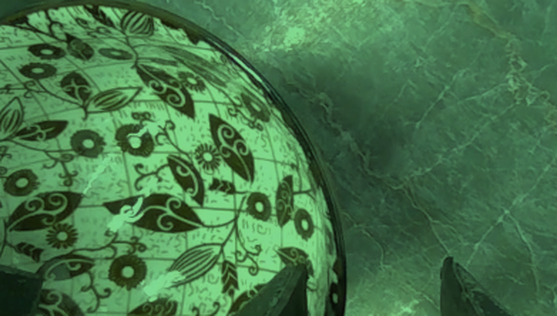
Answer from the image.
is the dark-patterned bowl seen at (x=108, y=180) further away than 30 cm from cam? No.
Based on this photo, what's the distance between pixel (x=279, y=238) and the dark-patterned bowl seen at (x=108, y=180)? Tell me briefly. approx 5.1 cm
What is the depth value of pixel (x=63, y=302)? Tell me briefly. Close to 18.6 cm.
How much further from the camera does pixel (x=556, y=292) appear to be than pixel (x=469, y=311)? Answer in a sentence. Pixel (x=556, y=292) is 7.3 cm farther back.
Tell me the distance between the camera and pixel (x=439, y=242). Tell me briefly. Roughly 18.7 cm.
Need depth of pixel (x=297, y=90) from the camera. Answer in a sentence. I'd say 19.9 cm.
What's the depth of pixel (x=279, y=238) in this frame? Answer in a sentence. Pixel (x=279, y=238) sits about 17.4 cm away.
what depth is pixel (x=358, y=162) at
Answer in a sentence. It's 19.4 cm away.
